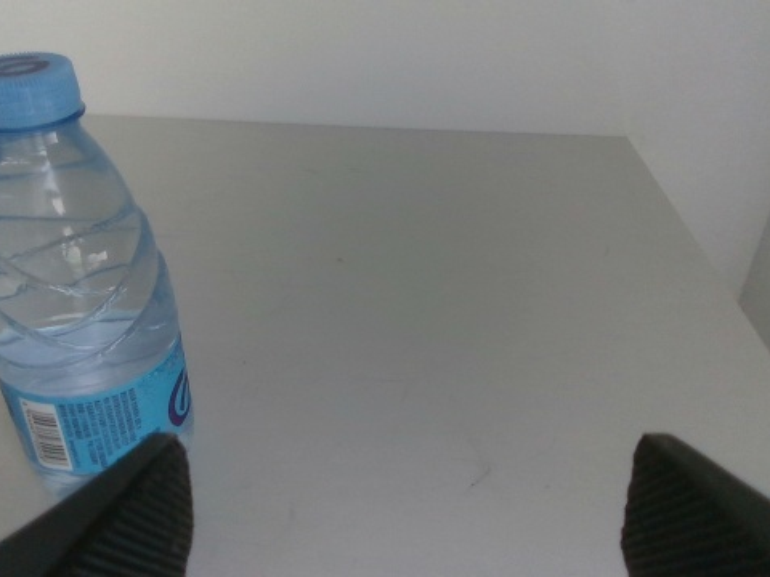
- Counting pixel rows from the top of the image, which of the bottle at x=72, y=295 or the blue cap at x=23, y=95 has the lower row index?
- The blue cap.
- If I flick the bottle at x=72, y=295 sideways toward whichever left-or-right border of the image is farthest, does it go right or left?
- Right.
